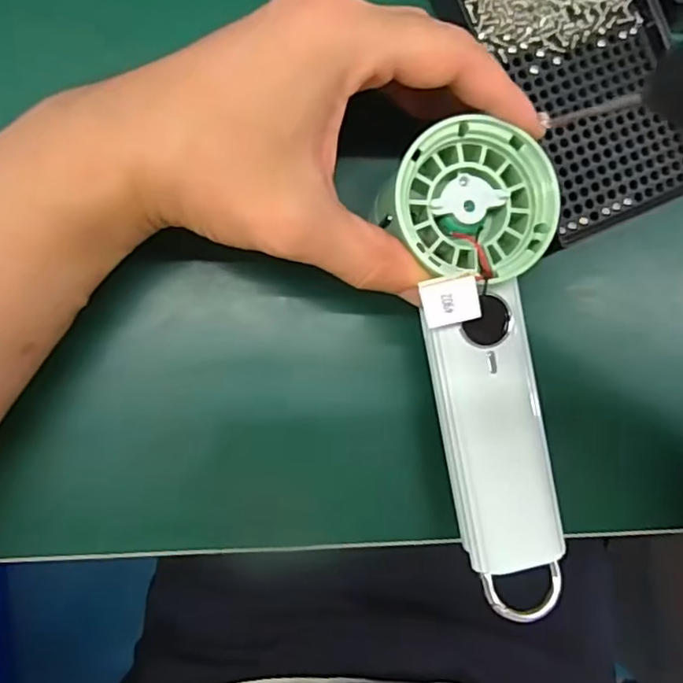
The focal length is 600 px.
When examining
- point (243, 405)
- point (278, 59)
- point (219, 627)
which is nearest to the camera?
point (278, 59)

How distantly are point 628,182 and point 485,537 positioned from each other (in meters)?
0.174

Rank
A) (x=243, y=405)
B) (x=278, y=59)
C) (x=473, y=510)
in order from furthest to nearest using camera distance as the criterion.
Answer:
1. (x=243, y=405)
2. (x=473, y=510)
3. (x=278, y=59)

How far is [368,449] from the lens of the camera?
0.283 metres

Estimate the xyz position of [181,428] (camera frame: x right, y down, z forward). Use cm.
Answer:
(-7.0, 3.8, 26.5)

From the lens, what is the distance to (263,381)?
0.265m

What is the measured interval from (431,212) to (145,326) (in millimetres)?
132

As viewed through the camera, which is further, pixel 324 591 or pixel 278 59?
pixel 324 591

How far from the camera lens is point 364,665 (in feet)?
1.384

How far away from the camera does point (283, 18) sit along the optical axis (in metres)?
0.184

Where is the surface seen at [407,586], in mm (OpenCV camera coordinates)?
(48, 178, 437)

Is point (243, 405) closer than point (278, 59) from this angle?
No

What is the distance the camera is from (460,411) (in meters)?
0.238

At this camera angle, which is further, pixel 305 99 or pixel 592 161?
pixel 592 161

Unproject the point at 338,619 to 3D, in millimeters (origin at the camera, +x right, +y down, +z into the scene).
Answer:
(-2, 200, 433)

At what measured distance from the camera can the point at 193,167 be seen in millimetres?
189

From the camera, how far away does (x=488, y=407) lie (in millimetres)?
234

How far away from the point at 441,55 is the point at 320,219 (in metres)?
0.067

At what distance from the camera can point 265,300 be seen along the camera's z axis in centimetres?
26.7

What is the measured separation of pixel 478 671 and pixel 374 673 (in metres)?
0.071

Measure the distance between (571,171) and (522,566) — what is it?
0.174 metres

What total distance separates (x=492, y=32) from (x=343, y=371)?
0.166 metres

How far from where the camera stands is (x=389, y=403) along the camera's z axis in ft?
0.936
